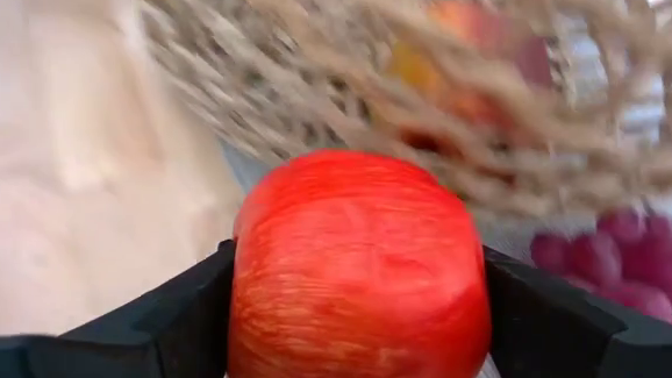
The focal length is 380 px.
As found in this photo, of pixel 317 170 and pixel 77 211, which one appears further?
pixel 77 211

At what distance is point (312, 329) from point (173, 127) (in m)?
0.162

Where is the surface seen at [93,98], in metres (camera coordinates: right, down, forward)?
(-0.131, -0.049, 0.199)

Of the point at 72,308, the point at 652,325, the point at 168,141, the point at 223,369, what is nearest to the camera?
the point at 652,325

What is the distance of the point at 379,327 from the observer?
69mm

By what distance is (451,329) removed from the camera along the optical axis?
0.073 metres

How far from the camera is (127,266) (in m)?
0.159

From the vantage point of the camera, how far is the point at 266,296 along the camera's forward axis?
0.072m

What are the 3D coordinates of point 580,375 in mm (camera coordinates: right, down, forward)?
(42, 32, 66)

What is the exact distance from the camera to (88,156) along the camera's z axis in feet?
0.596

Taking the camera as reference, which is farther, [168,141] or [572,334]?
[168,141]

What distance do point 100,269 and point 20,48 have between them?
0.491 ft

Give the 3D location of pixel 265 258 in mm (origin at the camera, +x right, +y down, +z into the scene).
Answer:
(-14, 14, 76)

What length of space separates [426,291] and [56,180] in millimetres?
182

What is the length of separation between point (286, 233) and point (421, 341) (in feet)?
0.109

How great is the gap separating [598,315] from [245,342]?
0.063 metres

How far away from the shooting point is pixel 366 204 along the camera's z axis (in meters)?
0.081

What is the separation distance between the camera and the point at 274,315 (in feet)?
0.231

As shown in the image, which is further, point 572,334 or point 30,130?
point 30,130

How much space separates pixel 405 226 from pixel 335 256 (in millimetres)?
17

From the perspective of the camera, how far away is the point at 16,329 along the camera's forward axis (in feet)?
0.463

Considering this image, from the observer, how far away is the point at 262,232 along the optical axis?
80 millimetres

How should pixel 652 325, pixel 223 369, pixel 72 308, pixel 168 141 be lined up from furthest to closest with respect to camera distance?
pixel 168 141, pixel 72 308, pixel 223 369, pixel 652 325
